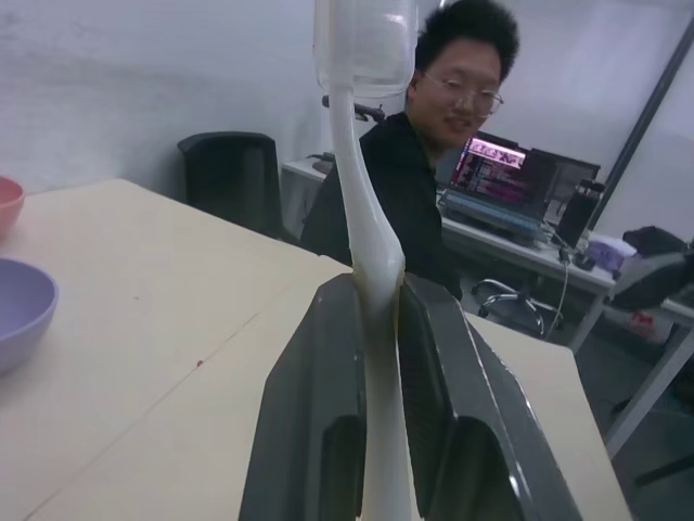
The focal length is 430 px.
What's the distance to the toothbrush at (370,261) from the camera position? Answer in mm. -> That's 92 millimetres.
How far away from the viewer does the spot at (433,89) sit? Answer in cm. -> Estimated at 82.0 centimetres.
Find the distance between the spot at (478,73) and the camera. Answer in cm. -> The depth is 79.0 centimetres.
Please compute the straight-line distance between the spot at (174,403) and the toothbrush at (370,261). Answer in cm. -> It comes to 33.4 centimetres.
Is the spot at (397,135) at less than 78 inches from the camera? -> yes
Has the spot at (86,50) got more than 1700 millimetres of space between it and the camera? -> no
